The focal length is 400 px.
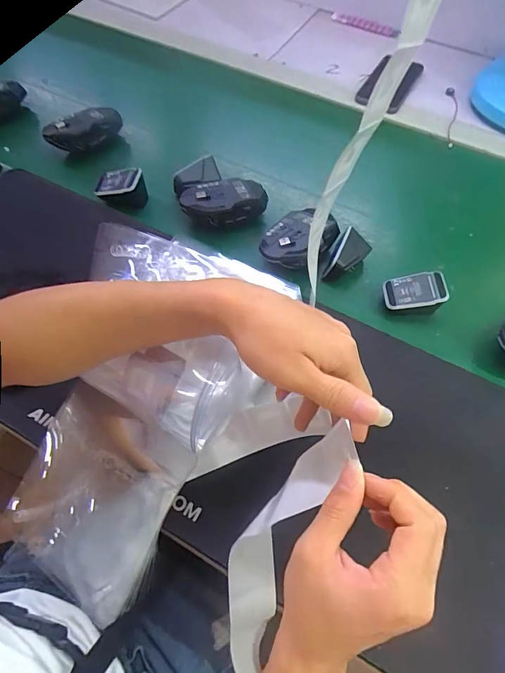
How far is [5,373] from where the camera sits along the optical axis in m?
0.34

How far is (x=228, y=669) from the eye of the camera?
1.544 feet

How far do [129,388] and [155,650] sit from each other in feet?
1.06

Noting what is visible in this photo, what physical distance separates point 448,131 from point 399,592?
681mm

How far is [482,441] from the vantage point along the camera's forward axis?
415mm

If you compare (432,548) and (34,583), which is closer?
(432,548)

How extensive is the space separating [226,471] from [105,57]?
1.01m

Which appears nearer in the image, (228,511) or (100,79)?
(228,511)

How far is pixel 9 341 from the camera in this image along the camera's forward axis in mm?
324

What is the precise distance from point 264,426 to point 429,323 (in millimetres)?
257

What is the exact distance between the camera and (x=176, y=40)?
2.877ft

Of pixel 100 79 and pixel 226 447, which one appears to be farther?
pixel 100 79

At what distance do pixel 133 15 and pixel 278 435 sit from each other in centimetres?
109.5

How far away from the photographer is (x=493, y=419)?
0.42 meters

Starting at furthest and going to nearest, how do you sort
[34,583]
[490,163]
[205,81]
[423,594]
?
1. [205,81]
2. [490,163]
3. [34,583]
4. [423,594]

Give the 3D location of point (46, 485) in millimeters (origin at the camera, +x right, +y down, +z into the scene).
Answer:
(-230, 167, 449)

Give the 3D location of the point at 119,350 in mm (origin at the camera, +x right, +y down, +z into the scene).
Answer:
(-105, 11, 317)

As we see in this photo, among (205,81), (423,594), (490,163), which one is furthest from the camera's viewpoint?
(205,81)

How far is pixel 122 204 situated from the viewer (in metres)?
0.59

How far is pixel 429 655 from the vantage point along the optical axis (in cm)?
34.4

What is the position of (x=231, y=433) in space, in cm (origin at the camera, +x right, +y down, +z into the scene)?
(-2.1, 9.5, 39.7)

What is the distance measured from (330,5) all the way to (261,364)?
0.97m

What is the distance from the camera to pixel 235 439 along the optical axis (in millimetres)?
394
